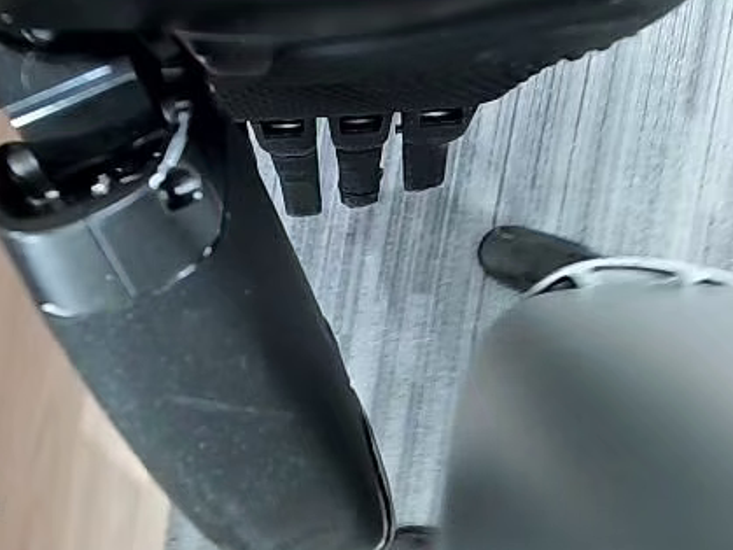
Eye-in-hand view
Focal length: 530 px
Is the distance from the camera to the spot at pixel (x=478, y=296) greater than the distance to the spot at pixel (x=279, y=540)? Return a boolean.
True
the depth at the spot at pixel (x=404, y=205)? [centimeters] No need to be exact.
59 cm or so.
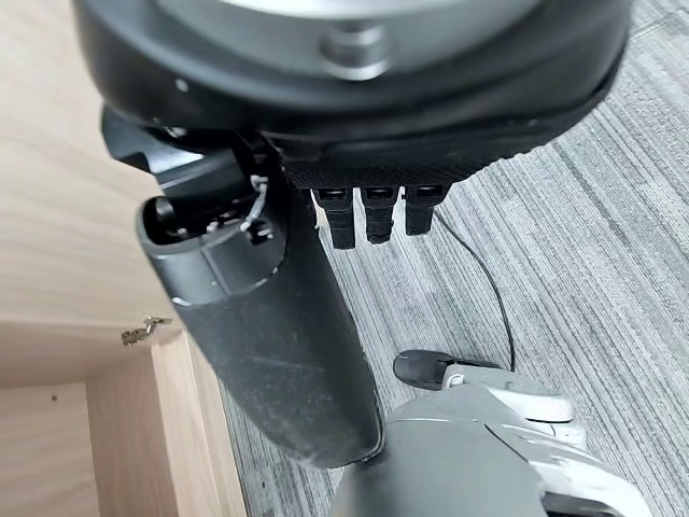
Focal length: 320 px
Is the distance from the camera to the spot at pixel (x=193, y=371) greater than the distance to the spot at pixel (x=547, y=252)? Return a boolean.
True
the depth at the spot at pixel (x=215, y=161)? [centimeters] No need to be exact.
6 cm or so.
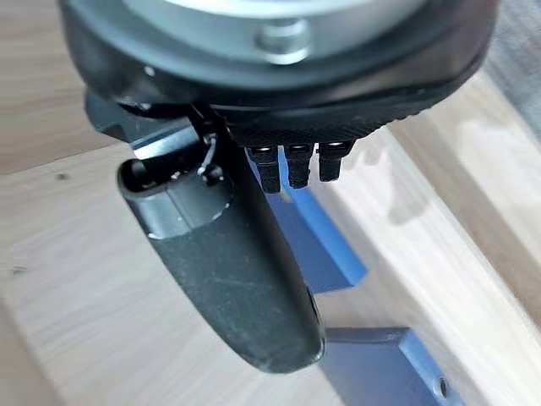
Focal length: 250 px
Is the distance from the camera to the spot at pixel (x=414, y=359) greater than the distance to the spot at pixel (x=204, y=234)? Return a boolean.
True
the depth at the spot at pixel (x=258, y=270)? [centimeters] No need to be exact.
7 cm or so.
